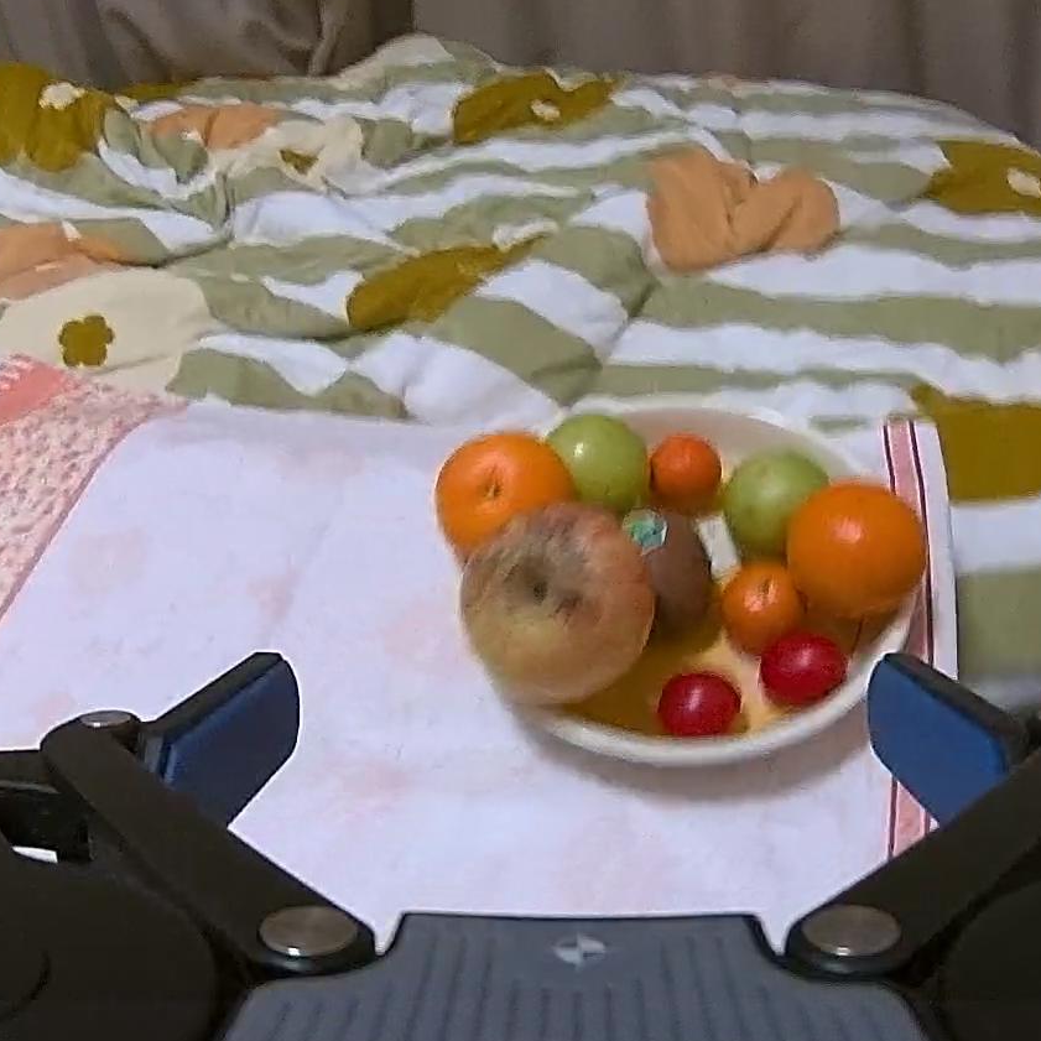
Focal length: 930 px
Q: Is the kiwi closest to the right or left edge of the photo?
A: Right
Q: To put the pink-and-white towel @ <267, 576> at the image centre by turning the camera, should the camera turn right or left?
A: Left
